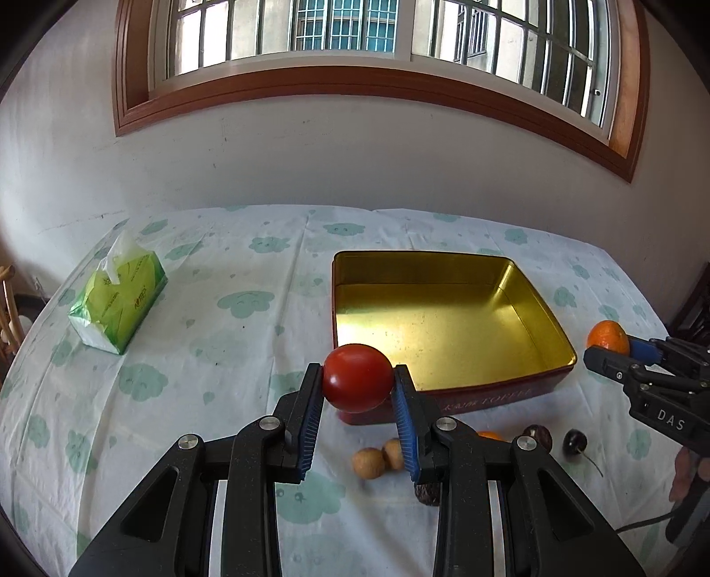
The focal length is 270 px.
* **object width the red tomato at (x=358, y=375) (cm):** 2.9
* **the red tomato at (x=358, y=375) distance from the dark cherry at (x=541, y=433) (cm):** 19.4
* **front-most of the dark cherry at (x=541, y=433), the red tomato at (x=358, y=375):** red tomato
